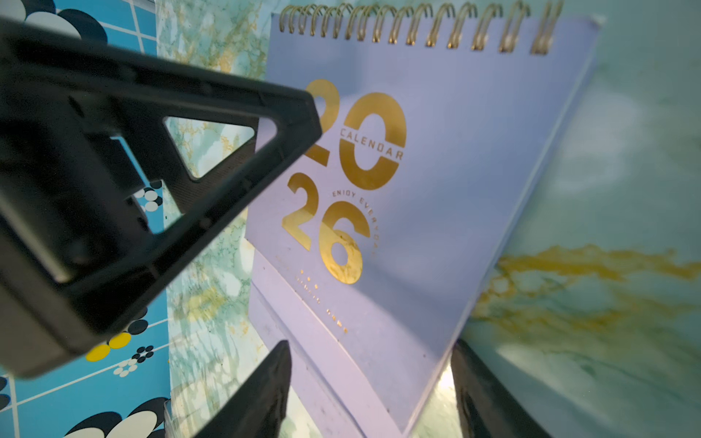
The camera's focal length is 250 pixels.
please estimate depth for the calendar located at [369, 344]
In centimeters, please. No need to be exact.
12 cm
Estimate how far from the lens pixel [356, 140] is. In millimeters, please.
114 mm
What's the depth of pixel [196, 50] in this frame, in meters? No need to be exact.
0.25 m
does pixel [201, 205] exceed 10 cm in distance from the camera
no
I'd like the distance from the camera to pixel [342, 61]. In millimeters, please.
114 mm
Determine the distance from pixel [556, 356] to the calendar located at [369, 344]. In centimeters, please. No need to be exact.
7 cm
